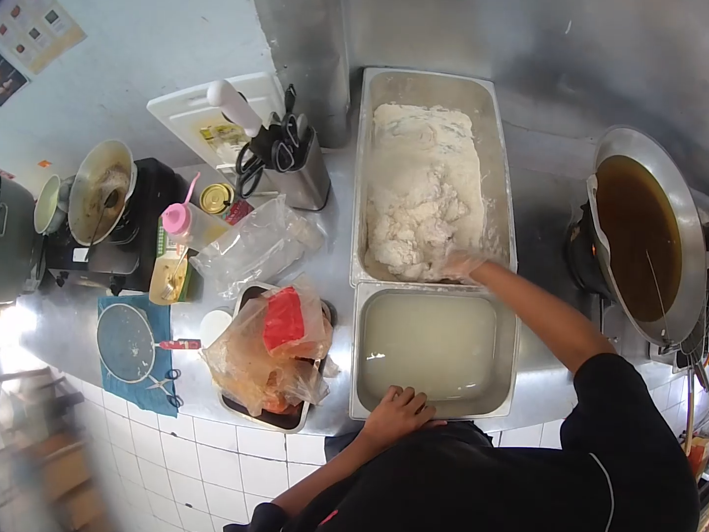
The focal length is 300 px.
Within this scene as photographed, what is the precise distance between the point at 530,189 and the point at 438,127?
1.082 ft

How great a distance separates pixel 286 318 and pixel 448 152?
574mm

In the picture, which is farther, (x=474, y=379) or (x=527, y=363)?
(x=527, y=363)

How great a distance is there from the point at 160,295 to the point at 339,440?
587 mm

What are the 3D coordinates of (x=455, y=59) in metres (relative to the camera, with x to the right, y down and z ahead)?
(0.234, -0.501, 0.574)

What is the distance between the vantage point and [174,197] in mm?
726

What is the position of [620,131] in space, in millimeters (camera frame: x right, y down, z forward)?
(604, -320, 439)

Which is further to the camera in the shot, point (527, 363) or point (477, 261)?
point (527, 363)

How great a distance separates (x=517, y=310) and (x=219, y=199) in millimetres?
614

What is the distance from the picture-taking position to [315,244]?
0.69 m

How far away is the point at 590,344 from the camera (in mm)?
298

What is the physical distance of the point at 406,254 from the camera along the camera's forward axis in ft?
1.93

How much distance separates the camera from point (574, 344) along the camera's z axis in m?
0.32

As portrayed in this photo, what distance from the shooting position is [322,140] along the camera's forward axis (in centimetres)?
71.0

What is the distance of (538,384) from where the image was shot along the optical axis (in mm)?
610

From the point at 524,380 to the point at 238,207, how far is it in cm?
78.6

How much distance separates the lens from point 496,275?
18.24 inches

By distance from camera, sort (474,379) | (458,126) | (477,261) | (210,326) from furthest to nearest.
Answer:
(458,126) > (210,326) > (474,379) > (477,261)

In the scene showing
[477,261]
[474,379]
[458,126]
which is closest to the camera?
[477,261]

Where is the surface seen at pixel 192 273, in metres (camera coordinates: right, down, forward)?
(-0.427, 0.018, 0.714)

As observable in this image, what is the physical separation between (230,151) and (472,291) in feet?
1.79

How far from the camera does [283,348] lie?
470mm
